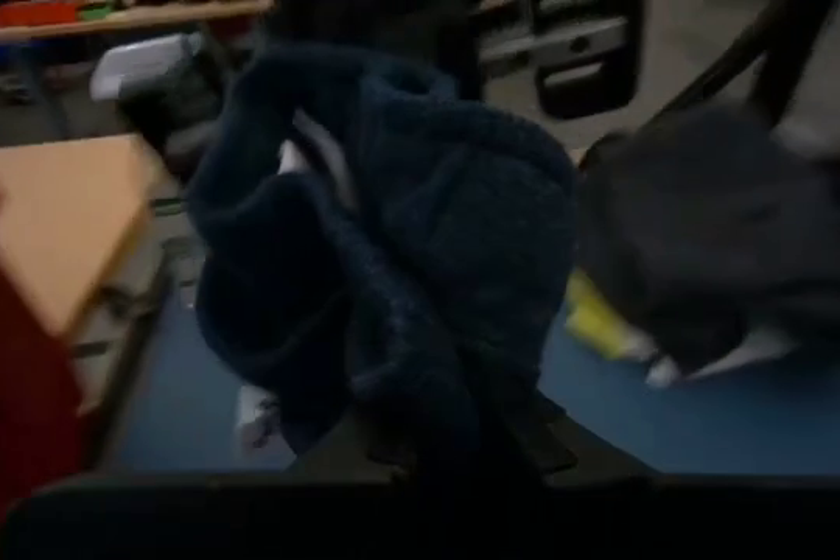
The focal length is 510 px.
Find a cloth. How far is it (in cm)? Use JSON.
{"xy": [717, 255], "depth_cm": 43.9}
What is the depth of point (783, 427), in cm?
42.9
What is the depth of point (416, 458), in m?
0.064
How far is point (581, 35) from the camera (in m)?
0.177
